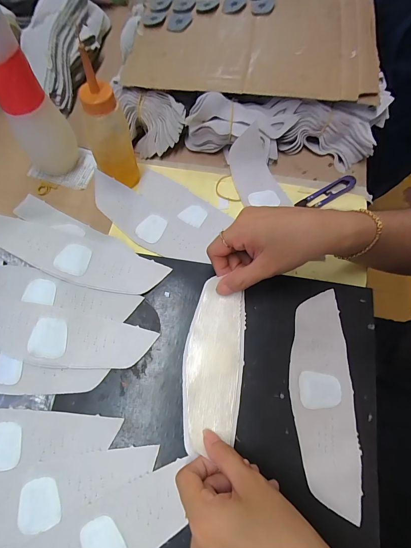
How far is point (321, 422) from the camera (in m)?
0.26
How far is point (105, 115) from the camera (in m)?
0.30
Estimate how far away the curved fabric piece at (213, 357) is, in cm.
27.2
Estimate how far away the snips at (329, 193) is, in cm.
36.7
